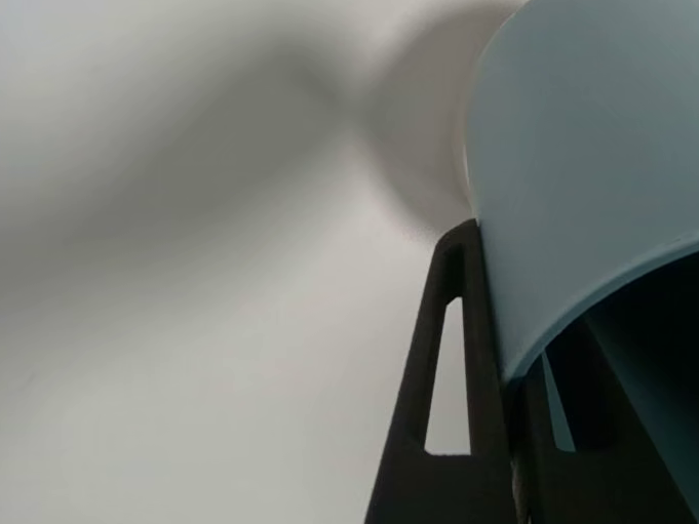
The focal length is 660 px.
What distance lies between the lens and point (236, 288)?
1.047ft

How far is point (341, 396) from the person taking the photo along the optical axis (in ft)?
1.078

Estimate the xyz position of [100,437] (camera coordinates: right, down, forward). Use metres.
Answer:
(-0.118, 0.084, 0.332)

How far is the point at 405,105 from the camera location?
0.998 feet

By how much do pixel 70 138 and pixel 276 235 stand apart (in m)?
0.099

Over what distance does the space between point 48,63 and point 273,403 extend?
7.19 inches

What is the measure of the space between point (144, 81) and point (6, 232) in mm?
92

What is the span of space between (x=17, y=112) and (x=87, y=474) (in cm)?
17.2

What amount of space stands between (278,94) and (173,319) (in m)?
0.115

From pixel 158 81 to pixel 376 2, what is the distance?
0.102 metres

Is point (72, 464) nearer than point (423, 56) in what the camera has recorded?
No

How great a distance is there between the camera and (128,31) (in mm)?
299

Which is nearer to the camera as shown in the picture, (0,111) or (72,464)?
(0,111)

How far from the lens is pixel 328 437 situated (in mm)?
333

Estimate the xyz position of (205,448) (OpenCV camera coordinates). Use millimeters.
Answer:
(-69, 91, 333)

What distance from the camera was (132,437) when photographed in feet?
1.089

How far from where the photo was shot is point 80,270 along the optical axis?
0.318 metres

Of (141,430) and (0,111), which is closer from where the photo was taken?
(0,111)

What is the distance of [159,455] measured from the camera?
33.4 cm

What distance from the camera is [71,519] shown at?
13.37 inches

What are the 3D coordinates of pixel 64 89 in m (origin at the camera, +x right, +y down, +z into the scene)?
(-0.123, -0.075, 0.303)
